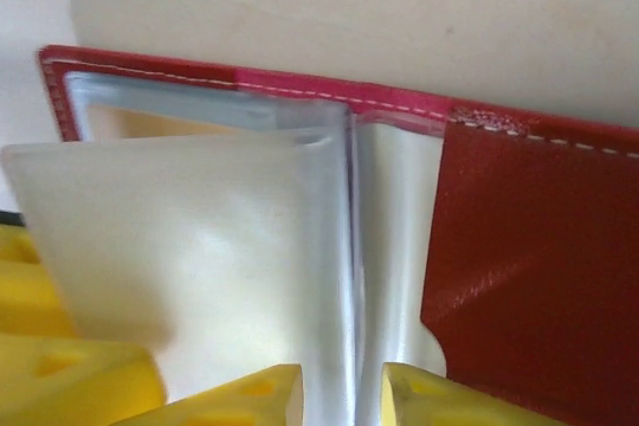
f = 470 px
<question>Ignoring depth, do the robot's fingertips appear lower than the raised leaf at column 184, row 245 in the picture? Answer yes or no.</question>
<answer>Yes.</answer>
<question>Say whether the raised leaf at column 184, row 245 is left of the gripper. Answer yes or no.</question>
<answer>yes</answer>
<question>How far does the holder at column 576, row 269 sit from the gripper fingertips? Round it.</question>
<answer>2 in.</answer>
